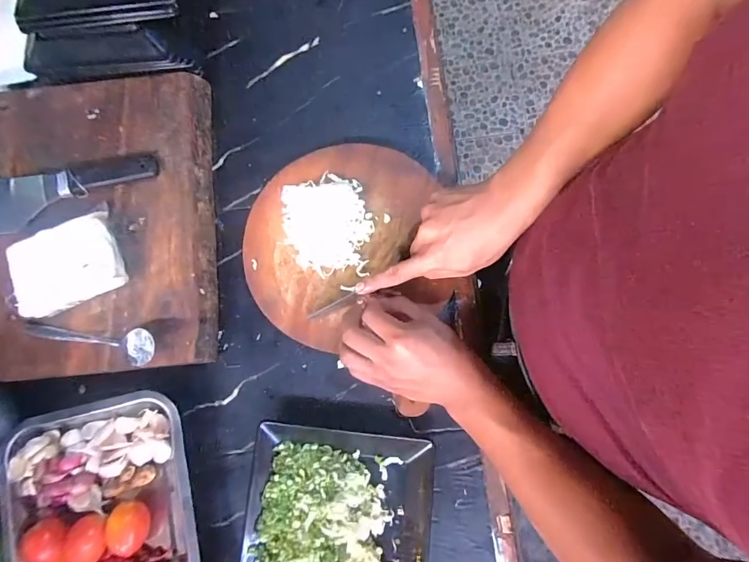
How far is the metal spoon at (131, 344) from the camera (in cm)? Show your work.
Edge pixels: (26, 322), (151, 360)
Real span parallel to the image plane ≈ 14.8 cm
Span in the image = sqrt((151 - 26)^2 + (360 - 322)^2) = 131 px
Focal length ≈ 390 px
Depth = focal length * real span / span in the image = 390 * 14.8 / 131 = 44.1 cm
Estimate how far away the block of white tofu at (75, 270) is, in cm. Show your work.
Edge pixels: (11, 296), (121, 254)
Real span parallel to the image plane ≈ 13.7 cm
Span in the image = sqrt((121 - 11)^2 + (296 - 254)^2) = 118 px
Depth = focal length * real span / span in the image = 390 * 13.7 / 118 = 45.3 cm
